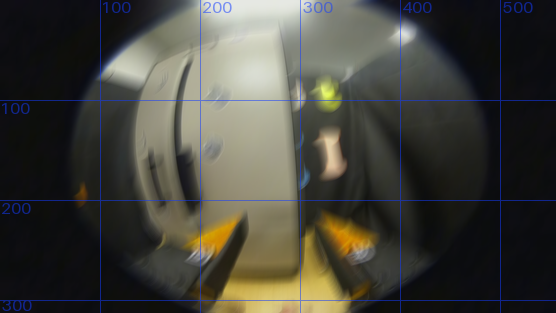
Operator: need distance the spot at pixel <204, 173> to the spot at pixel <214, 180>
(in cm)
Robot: 2.7
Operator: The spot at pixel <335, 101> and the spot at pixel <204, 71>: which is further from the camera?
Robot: spot at pixel <335, 101>
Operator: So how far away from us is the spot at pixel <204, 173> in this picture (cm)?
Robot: 25.7
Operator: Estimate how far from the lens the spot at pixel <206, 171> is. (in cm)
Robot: 25.8
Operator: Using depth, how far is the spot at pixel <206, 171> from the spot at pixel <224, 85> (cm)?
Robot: 21.1
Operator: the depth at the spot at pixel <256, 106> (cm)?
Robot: 25.9
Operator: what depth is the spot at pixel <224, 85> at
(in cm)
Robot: 24.6
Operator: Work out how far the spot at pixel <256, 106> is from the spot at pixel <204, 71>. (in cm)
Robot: 18.1
